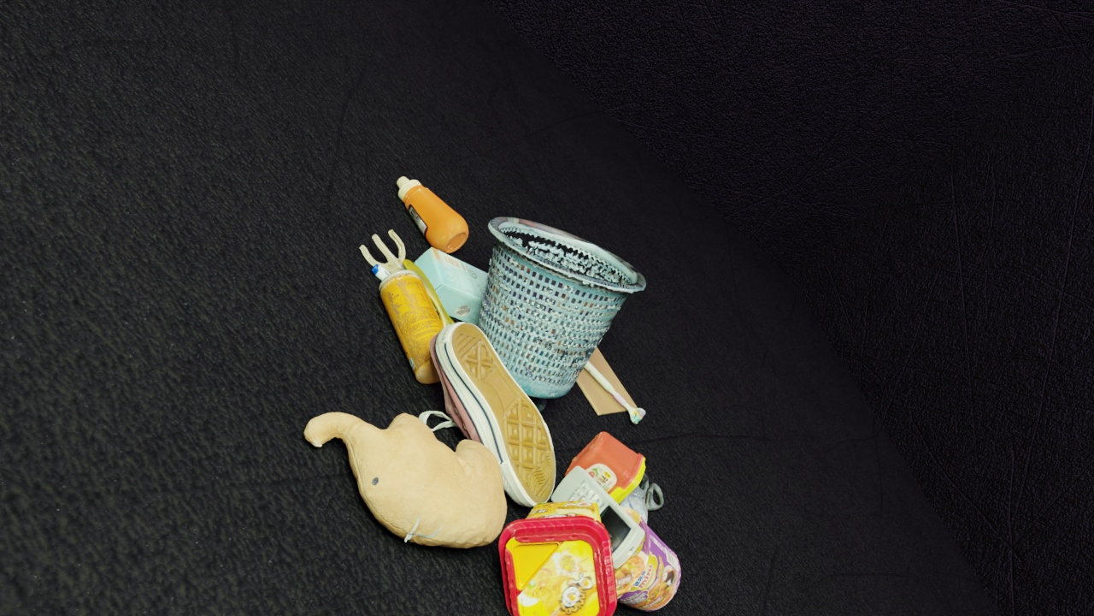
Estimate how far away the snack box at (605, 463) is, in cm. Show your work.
Edge pixels: (580, 451), (640, 484)
True span across the line of sight ≈ 9.3 cm
Span in pixels = √((640 − 580)² + (484 − 451)²) = 68 px
Focal length ≈ 780 px
Depth = focal length × true span / span in pixels = 780 × 9.3 / 68 = 106.7 cm
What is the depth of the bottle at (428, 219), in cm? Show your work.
Edge pixels: (396, 181), (467, 240)
True span across the line of sight ≈ 14.5 cm
Span in pixels = √((467 − 396)² + (240 − 181)²) = 92 px
Depth = focal length × true span / span in pixels = 780 × 14.5 / 92 = 122.9 cm
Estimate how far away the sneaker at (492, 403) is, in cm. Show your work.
Edge pixels: (436, 334), (550, 494)
True span across the line of sight ≈ 23.3 cm
Span in pixels = √((550 − 436)² + (494 − 334)²) = 196 px
Depth = focal length × true span / span in pixels = 780 × 23.3 / 196 = 92.7 cm
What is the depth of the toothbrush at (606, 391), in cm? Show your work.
Edge pixels: (589, 357), (639, 423)
True span across the line of sight ≈ 13.9 cm
Span in pixels = √((639 − 589)² + (423 − 357)²) = 83 px
Depth = focal length × true span / span in pixels = 780 × 13.9 / 83 = 130.6 cm
